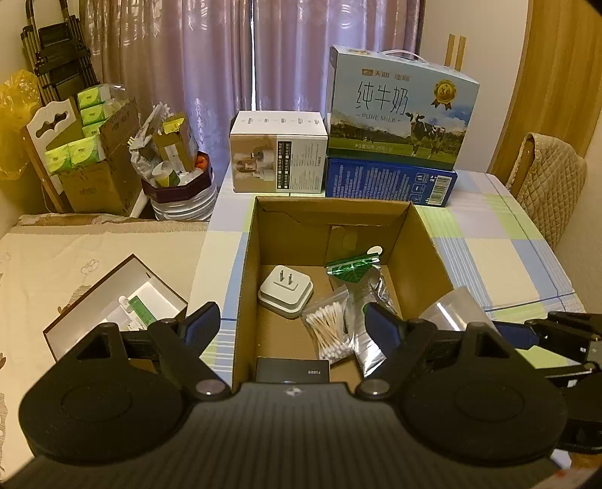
Camera depth of the white product box at (278, 152) relative to the cup: farther.
In distance from the camera, the cup compared with the white plug adapter is closer.
With the cup as reference, camera depth of the blue box at (391, 182): farther.
The vertical direction in the picture that takes the milk carton at (399, 109) to the open cardboard box at (421, 241) is down.
compared to the milk carton at (399, 109), the small open box at (113, 305) is more to the left in this shot.
If the blue box at (391, 182) were picked up and set down at the white plug adapter, it would have traveled across the image to the left.
